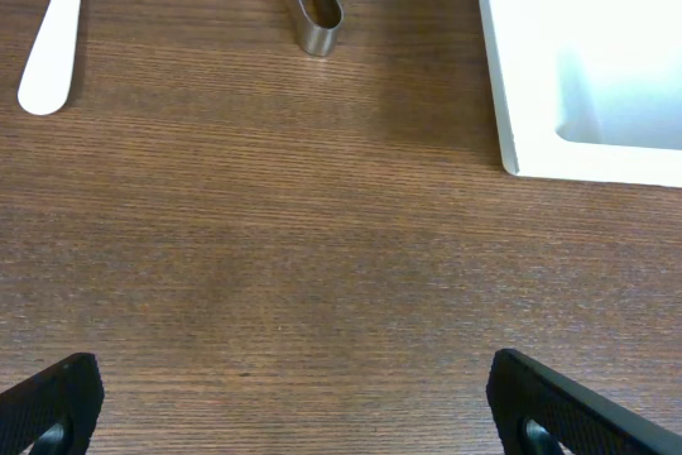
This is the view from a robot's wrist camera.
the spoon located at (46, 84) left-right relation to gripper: left
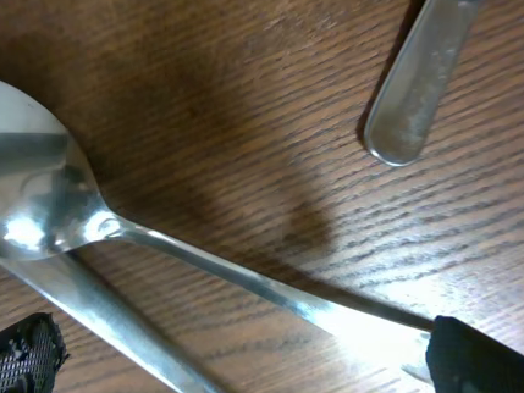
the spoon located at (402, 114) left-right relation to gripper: right
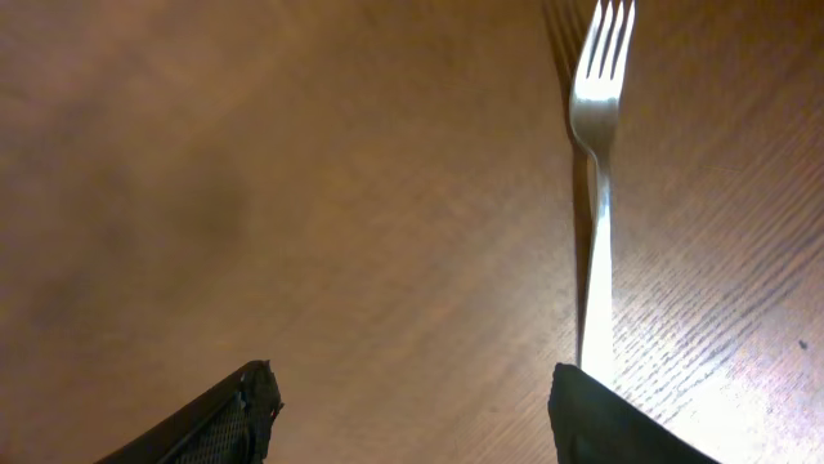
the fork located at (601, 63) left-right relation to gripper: right
